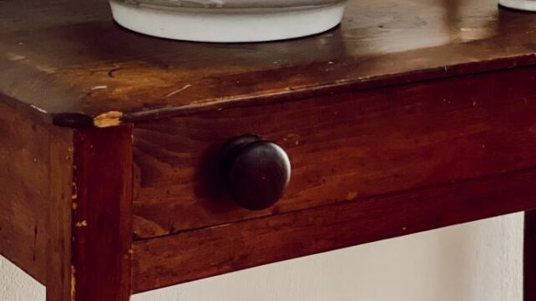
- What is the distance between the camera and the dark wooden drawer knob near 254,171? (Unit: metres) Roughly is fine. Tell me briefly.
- Depth: 1.3 m.
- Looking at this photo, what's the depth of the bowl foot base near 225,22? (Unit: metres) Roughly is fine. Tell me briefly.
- It's roughly 1.4 m from the lens.
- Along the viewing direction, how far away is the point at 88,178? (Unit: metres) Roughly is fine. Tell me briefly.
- I'd estimate 1.3 m.
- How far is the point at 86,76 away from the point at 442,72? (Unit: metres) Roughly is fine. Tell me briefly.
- About 0.3 m apart.
